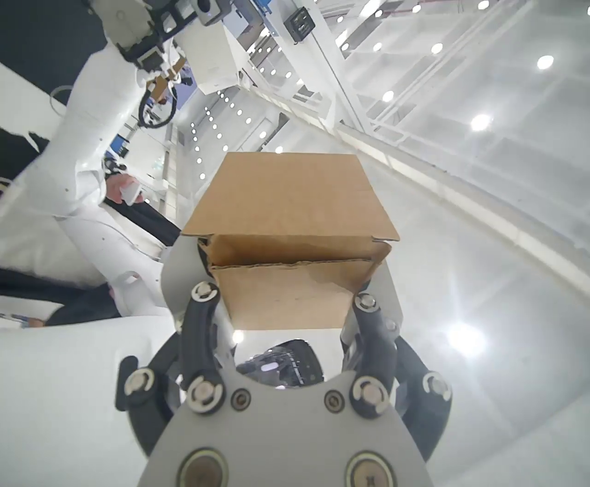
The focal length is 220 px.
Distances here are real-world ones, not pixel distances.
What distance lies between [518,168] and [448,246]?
74.94 inches

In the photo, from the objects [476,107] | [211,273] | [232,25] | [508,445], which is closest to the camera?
[211,273]

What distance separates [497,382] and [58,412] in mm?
5677

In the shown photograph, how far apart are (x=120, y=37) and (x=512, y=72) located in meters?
6.916

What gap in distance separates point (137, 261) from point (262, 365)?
1.153 feet

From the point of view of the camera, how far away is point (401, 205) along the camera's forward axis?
5701mm

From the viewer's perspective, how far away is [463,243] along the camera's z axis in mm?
4504

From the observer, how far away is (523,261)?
3669mm

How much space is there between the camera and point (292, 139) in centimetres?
761.3

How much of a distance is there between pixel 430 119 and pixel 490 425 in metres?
6.630

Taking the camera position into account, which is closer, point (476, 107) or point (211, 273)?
point (211, 273)

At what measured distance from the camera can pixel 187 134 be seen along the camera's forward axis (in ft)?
26.547

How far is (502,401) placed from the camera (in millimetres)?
3434

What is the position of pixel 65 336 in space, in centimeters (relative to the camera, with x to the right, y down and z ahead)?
(-29.8, 12.0, 27.3)

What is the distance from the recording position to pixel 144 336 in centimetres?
31.9

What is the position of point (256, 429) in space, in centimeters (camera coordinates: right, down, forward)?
(-0.8, 4.5, 5.3)

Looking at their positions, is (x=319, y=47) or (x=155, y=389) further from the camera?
(x=319, y=47)

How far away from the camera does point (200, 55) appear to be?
899mm

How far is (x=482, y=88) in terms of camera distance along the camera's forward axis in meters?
4.424

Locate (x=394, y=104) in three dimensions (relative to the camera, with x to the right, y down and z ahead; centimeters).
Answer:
(296.4, -394.3, 594.9)

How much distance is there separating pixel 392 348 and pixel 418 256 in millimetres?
5946

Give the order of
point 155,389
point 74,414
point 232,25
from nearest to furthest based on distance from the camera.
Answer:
point 155,389 → point 74,414 → point 232,25

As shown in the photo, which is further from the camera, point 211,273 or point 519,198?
point 519,198
